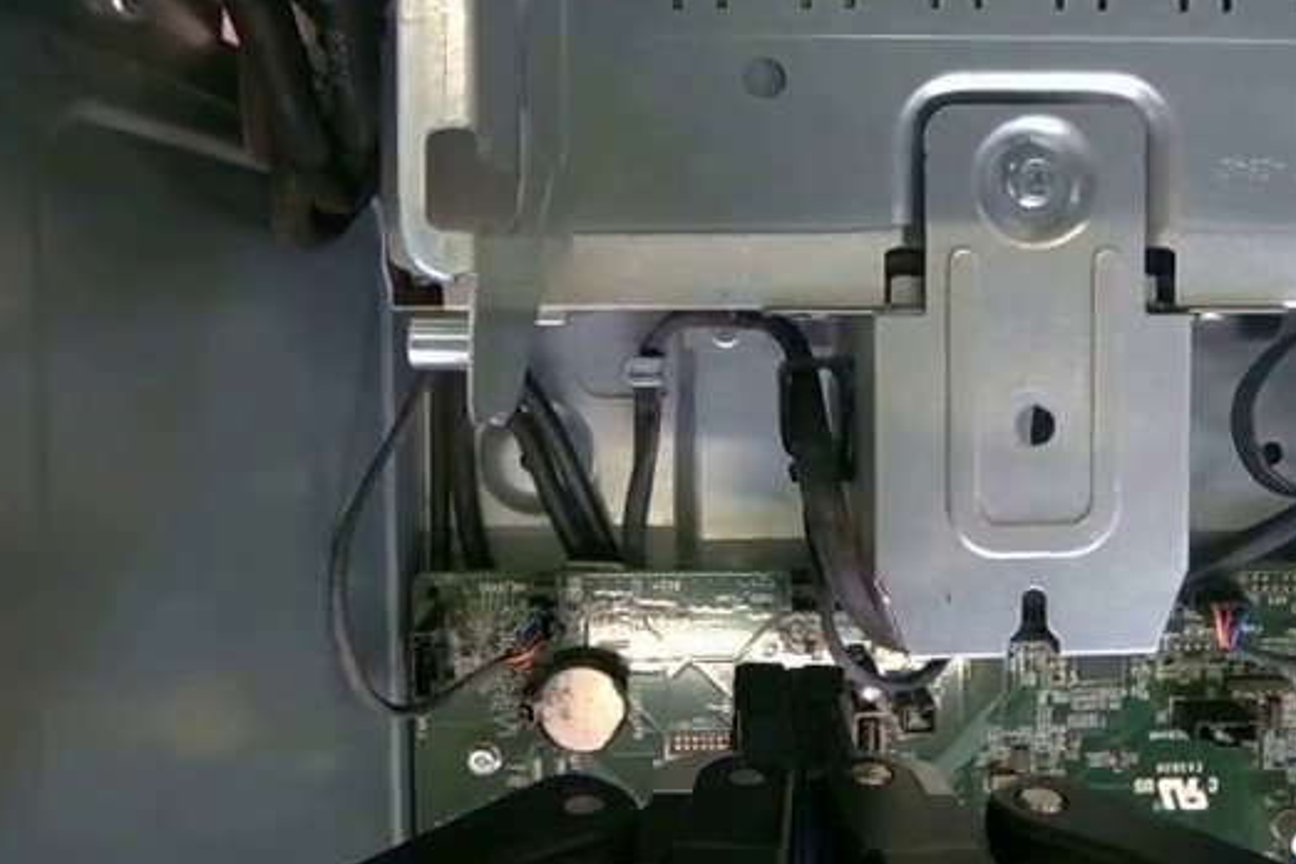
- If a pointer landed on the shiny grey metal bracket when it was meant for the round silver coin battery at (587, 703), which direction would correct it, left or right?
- left
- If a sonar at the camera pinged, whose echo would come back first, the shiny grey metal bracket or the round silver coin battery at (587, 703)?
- the shiny grey metal bracket
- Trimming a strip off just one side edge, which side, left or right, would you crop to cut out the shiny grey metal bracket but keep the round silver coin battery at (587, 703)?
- right
